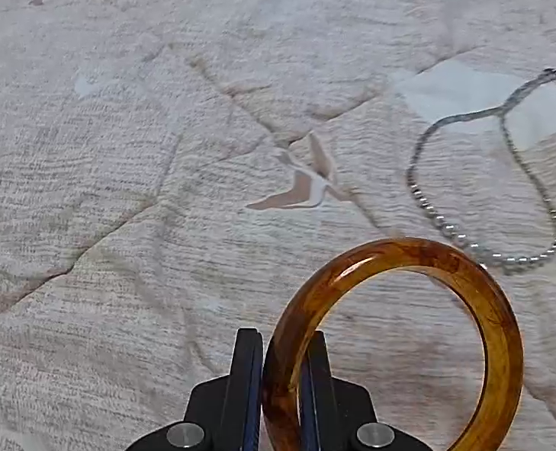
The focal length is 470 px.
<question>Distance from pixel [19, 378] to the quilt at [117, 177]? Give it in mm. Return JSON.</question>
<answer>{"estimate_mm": 97}</answer>
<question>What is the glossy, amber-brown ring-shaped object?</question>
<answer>A bangle</answer>
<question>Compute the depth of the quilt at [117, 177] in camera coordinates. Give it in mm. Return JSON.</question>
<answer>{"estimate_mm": 202}</answer>
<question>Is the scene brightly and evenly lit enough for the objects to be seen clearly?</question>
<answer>Yes, the lighting is fairly even and the objects are clearly visible.</answer>
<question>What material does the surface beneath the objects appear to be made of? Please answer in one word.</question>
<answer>Fabric</answer>
